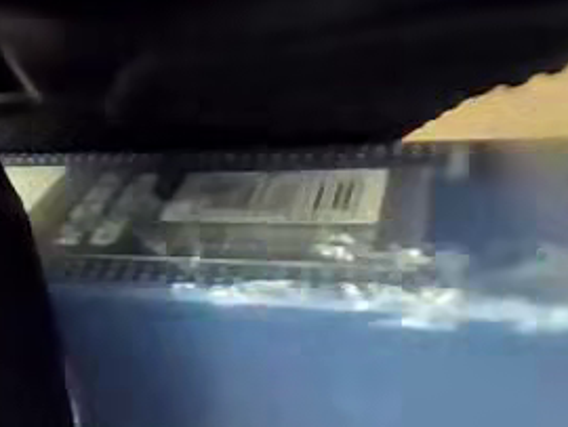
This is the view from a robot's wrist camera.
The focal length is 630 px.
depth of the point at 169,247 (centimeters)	7
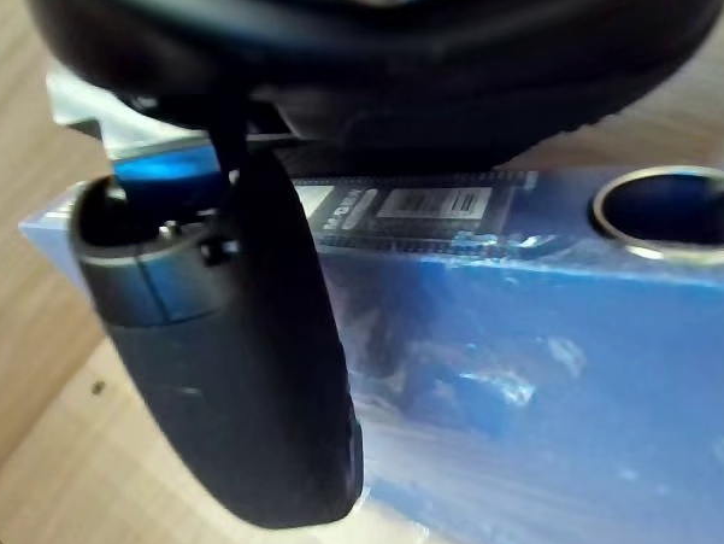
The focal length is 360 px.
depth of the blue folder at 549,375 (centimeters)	8
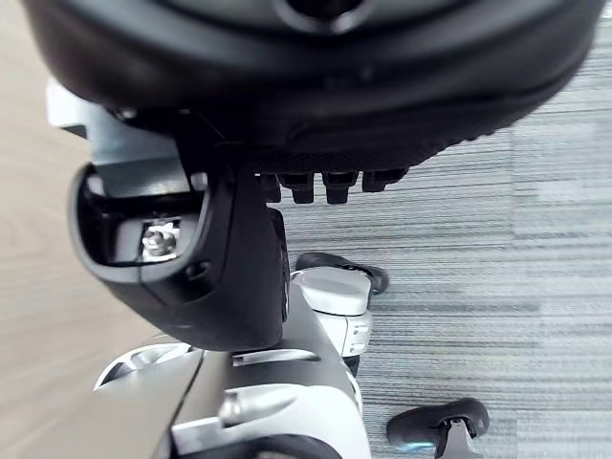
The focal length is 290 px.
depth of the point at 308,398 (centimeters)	9
